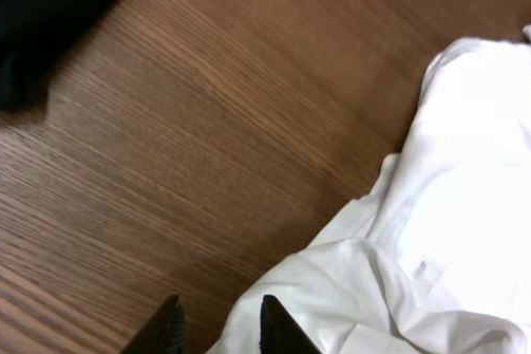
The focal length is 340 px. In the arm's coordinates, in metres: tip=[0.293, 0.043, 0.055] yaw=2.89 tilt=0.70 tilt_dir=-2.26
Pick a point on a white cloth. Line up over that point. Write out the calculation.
White cloth: at (418, 291)
Going straight down, the gripper lands at: (172, 286)
Error right in the picture ≈ 0.148 m
Error up in the picture ≈ -0.006 m
Picture right, in the arm's axes = (cos(yaw), sin(yaw)) = (cos(2.89), sin(2.89)) = (-0.969, 0.249)
Picture up, in the arm's axes = (-sin(yaw), cos(yaw)) = (-0.249, -0.969)
Move = error right * picture right + error up * picture up = 0.148 * (-0.969, 0.249) + (-0.006) * (-0.249, -0.969) = (-0.142, 0.043) m
Goal = tip + move = (0.293, 0.043) + (-0.142, 0.043) = (0.151, 0.086) m
Length of the move = sqrt((-0.142)^2 + 0.043^2) = 0.148 m
Lined up to begin with (within 0.02 m)? 0.148 >= 0.02, so no
